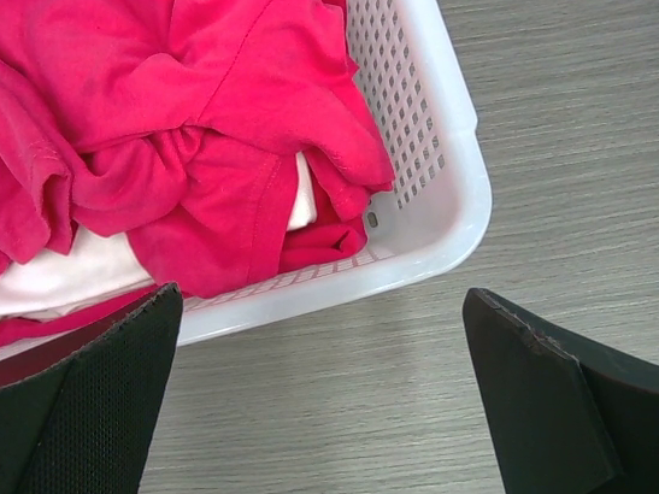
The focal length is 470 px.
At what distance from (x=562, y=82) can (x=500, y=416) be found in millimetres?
287

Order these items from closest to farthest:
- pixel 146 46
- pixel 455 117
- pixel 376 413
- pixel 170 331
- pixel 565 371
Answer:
pixel 565 371 < pixel 170 331 < pixel 455 117 < pixel 146 46 < pixel 376 413

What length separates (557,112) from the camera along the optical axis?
1.060 ft

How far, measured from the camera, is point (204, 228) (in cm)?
26.0

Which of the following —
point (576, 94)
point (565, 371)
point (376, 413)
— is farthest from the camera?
point (576, 94)

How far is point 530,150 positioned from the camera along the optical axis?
321 mm

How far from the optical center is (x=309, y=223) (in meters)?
0.274

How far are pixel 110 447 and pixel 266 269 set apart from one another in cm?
16.3

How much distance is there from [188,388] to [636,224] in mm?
315

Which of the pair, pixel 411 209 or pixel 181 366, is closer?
pixel 411 209

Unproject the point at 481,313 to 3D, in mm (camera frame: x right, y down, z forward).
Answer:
(43, 19, 133)

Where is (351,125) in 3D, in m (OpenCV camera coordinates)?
(0.012, -0.067, 0.261)

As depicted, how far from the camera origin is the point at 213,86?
0.761ft

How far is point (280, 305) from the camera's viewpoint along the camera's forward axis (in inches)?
8.22

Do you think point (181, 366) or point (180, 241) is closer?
point (180, 241)

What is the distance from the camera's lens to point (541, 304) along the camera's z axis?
0.993ft

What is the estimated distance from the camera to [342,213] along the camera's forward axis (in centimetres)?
28.6

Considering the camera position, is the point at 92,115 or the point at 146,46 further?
the point at 146,46

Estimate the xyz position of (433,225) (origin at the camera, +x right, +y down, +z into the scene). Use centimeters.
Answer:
(5.2, -1.1, 23.7)

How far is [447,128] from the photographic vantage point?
215 millimetres

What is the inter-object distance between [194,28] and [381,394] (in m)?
0.241

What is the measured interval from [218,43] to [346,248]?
0.125 meters

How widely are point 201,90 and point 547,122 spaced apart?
23.3 cm
